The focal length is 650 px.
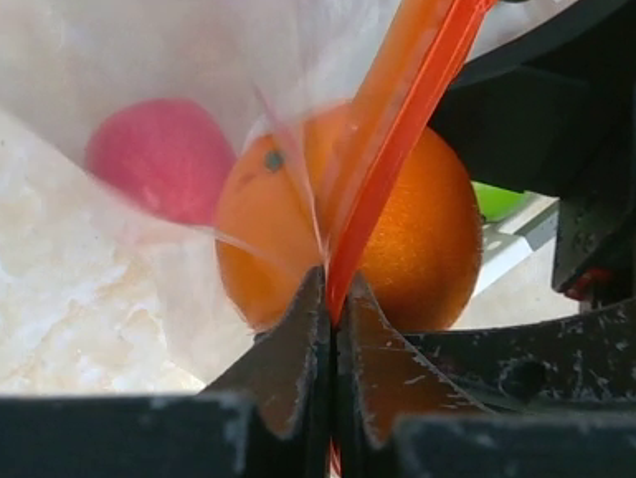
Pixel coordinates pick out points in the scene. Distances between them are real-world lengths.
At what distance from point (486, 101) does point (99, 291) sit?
0.885 feet

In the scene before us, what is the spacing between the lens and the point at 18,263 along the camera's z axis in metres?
0.367

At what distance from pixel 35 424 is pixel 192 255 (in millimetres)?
358

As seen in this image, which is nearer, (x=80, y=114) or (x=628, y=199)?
(x=628, y=199)

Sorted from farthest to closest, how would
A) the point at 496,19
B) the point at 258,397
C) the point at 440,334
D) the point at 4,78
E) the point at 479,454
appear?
the point at 496,19 → the point at 4,78 → the point at 440,334 → the point at 258,397 → the point at 479,454

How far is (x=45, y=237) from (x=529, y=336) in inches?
12.39

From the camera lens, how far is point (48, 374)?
1.224 ft

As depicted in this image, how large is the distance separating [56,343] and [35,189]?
0.088m

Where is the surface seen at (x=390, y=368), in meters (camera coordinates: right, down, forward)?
(0.010, 0.018, 0.090)

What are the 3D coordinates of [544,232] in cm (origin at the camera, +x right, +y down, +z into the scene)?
(12.2, -0.4, 34.5)

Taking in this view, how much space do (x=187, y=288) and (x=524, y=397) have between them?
293mm

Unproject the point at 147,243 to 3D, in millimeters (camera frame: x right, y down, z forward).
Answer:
(-100, 3, 382)

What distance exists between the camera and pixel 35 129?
14.37 inches

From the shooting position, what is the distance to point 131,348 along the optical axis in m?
0.383

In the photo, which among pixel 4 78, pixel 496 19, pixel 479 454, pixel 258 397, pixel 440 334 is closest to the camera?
pixel 479 454

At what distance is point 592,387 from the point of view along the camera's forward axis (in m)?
0.107

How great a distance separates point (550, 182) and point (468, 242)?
0.170 ft

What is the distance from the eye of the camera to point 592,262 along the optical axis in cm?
17.7

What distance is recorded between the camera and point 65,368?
1.230 ft

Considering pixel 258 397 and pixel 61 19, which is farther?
pixel 61 19

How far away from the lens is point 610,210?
16.9 centimetres

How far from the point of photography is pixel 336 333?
0.112 meters

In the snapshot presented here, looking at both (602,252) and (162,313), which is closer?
(602,252)
